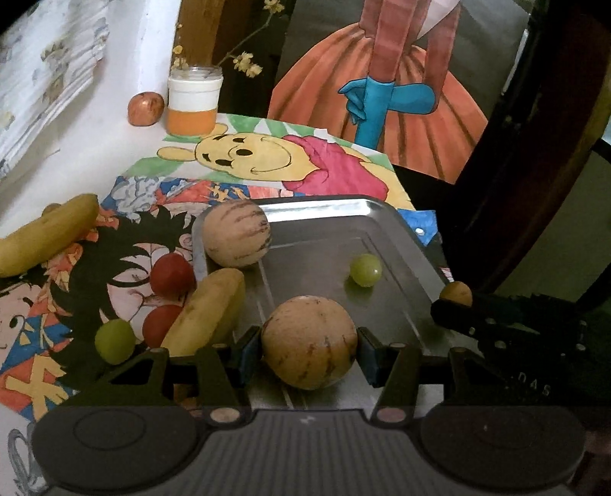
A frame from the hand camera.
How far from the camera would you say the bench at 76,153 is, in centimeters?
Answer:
27.7 cm
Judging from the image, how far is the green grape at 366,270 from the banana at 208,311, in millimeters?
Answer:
126 mm
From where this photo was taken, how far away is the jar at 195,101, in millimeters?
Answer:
333 mm
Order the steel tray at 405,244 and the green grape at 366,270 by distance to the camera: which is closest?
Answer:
the green grape
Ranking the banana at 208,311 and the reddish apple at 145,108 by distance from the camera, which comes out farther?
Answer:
the reddish apple
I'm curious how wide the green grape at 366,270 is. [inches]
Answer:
1.0 in
